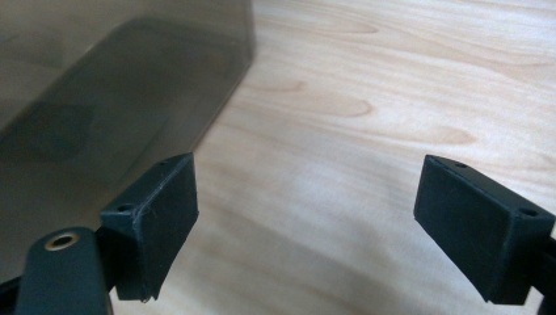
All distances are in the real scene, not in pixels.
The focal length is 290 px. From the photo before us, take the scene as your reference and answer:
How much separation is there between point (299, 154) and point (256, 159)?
2.2 centimetres

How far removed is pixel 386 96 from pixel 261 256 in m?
0.11

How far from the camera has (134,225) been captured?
64 mm

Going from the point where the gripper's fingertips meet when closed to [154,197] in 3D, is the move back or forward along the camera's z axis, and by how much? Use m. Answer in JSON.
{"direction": "back", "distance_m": 0.042}

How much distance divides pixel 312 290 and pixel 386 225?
42 mm

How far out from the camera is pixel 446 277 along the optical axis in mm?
111

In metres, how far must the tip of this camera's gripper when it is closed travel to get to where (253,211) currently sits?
0.04

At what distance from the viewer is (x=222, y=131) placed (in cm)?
15.9

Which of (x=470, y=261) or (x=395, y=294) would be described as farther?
(x=395, y=294)

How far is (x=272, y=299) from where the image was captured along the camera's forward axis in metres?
0.11

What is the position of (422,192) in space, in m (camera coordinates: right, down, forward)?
(0.048, 0.012, 0.094)

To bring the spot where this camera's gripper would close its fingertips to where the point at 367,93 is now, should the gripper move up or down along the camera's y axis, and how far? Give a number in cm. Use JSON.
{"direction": "up", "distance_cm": 4.2}

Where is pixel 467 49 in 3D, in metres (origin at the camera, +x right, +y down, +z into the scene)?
(0.113, -0.064, 0.168)

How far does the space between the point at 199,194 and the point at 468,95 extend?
15.1 centimetres

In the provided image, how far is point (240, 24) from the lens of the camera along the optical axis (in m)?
0.20

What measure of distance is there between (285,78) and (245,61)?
31 mm

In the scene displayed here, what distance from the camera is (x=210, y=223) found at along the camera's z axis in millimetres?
133

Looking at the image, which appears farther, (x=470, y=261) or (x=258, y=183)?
(x=258, y=183)

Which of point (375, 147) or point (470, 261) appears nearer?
point (470, 261)

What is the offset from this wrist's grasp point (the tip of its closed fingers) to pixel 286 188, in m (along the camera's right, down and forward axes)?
(-0.005, 0.008, 0.025)

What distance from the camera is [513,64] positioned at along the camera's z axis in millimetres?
158

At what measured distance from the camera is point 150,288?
0.225ft

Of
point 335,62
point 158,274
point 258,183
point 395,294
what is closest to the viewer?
point 158,274

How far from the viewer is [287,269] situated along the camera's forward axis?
11.9cm

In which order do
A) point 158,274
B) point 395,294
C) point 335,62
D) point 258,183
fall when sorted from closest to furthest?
point 158,274 < point 395,294 < point 258,183 < point 335,62

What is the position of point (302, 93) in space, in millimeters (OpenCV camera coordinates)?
(14, -37, 166)
